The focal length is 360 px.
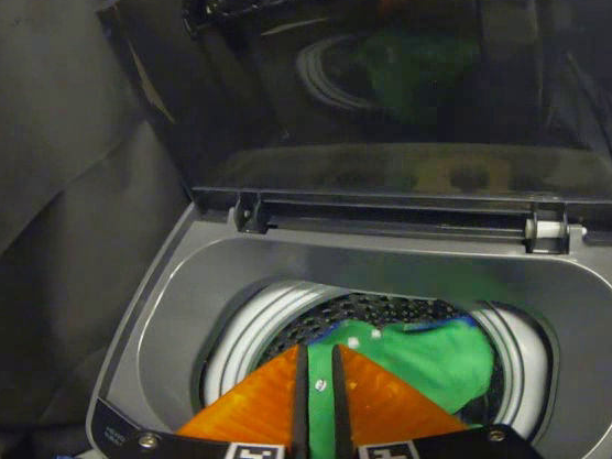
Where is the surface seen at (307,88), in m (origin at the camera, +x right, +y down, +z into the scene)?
(0.000, -0.107, 0.223)

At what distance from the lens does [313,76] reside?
0.701 feet

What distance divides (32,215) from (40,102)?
21.1cm

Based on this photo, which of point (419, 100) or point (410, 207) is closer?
point (419, 100)

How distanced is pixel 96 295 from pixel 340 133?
57.8 cm

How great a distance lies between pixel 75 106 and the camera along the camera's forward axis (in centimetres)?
48.9

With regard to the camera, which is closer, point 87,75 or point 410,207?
point 410,207

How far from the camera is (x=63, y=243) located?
0.521 metres

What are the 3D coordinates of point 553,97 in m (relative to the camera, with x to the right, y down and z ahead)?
(0.146, -0.087, 0.163)

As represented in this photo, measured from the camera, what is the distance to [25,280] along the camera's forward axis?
46.6 centimetres

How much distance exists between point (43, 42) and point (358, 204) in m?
0.593

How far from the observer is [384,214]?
0.294 meters

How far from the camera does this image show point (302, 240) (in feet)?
1.026

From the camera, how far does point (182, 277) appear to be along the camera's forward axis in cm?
35.0

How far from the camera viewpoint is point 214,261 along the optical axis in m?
0.367

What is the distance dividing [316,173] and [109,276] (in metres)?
0.513
